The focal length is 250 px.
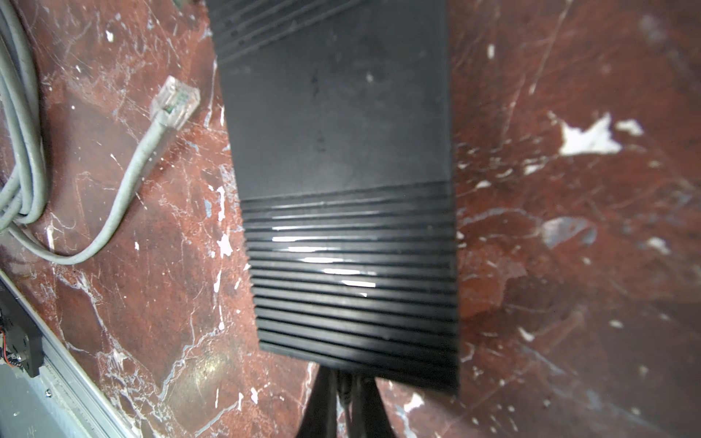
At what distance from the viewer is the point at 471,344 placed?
85 mm

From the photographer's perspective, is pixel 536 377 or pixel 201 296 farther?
pixel 201 296

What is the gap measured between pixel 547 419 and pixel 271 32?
137 mm

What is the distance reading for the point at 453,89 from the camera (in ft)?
0.242

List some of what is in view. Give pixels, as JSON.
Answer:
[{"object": "switch", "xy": [341, 133]}, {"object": "thin dark plug", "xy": [343, 392]}]

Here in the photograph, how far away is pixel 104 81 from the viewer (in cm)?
14.6

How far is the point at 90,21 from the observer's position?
14.2 centimetres

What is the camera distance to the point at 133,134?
14.4 cm

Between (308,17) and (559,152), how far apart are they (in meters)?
0.074

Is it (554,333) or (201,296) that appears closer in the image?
(554,333)

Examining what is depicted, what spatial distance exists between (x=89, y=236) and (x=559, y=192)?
0.928 feet

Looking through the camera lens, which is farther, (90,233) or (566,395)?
(90,233)

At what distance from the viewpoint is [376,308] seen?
0.221 ft

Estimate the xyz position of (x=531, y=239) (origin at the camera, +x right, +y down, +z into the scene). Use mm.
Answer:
(56, 5, 72)

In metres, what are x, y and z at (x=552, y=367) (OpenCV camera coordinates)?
(0.065, 0.042, 0.076)

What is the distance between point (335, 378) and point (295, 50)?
8.9 centimetres

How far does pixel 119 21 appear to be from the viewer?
13.1 centimetres

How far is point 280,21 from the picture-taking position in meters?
0.065
